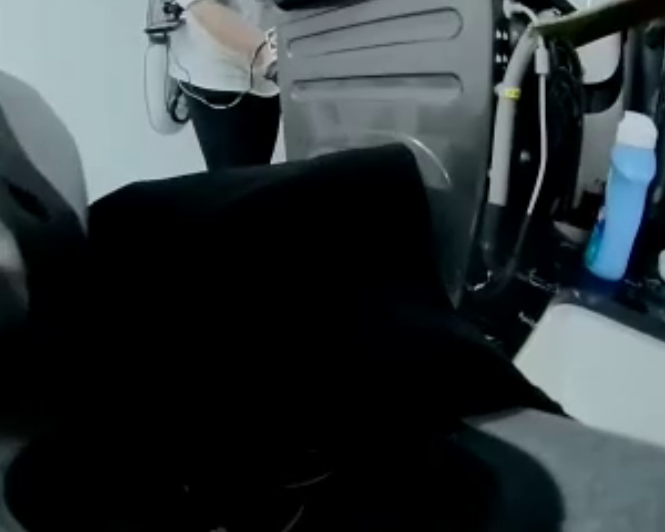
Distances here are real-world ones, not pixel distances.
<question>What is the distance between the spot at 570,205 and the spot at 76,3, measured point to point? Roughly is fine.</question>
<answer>About 218 cm</answer>
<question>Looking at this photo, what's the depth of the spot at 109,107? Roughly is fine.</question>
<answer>About 137 cm</answer>
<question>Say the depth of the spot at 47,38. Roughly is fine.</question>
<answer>About 102 cm</answer>
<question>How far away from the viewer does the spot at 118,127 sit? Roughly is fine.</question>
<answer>About 144 cm</answer>
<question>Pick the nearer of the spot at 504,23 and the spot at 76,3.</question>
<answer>The spot at 504,23</answer>
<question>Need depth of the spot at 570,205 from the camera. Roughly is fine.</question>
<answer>About 77 cm</answer>
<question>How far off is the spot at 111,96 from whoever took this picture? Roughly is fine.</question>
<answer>About 135 cm</answer>
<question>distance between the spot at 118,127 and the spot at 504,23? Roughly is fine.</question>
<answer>About 178 cm</answer>
